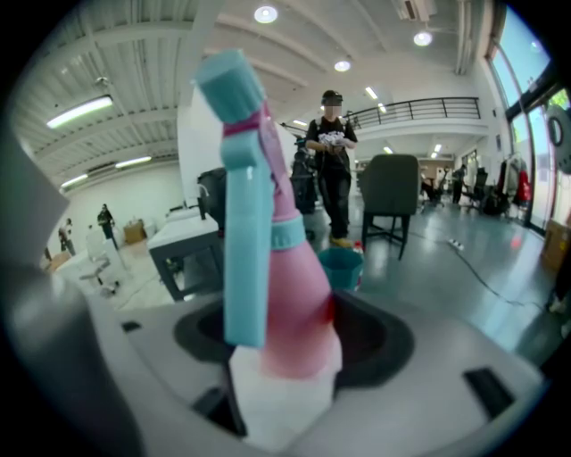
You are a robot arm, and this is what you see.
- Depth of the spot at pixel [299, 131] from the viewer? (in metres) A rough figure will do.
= 6.94
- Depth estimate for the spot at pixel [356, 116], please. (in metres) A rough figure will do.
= 4.70
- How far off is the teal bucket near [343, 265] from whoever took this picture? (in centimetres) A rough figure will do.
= 71
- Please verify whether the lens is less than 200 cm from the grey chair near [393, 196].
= yes
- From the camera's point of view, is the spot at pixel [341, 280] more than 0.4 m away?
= yes
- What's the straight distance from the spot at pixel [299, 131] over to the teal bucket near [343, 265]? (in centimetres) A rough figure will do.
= 844
